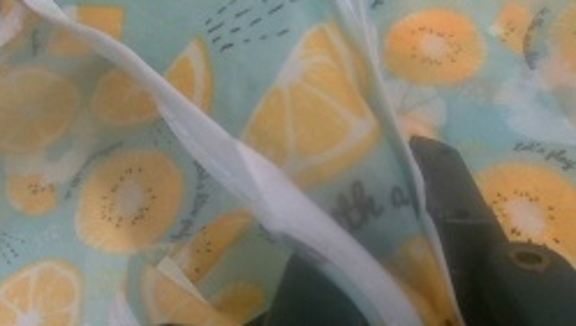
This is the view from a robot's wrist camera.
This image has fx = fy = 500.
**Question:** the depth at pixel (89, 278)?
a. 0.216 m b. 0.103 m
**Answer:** a

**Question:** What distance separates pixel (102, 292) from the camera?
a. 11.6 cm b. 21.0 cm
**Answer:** b

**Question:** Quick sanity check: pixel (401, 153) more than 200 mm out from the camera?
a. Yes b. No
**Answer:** b

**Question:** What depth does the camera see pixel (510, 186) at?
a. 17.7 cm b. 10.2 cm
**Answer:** a

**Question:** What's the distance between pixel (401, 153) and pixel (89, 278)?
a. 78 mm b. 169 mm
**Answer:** b

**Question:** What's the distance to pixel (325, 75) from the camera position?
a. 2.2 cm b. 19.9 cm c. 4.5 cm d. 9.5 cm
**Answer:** d

